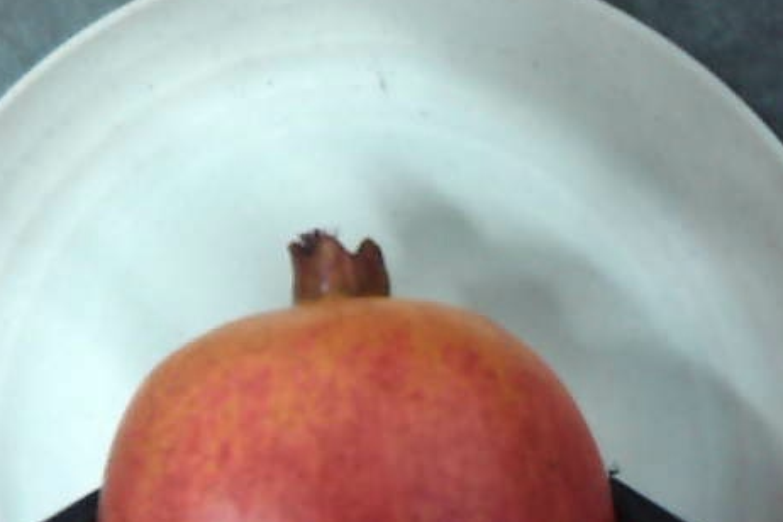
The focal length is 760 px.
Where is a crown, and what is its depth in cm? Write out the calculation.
Location: (338, 266)
Opposite edges: (292, 268), (383, 260)
Apparent size = √((383 − 292)² + (268 − 260)²) = 91 px
Physical size ≈ 1.4 cm
Distance = focal length × physical size ÷ apparent size = 760 × 1.4 ÷ 91 = 11.7 cm
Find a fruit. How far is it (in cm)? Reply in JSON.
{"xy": [356, 516], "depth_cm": 8.3}
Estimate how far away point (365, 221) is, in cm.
16.4
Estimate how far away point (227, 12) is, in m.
0.154
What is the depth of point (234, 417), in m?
0.091
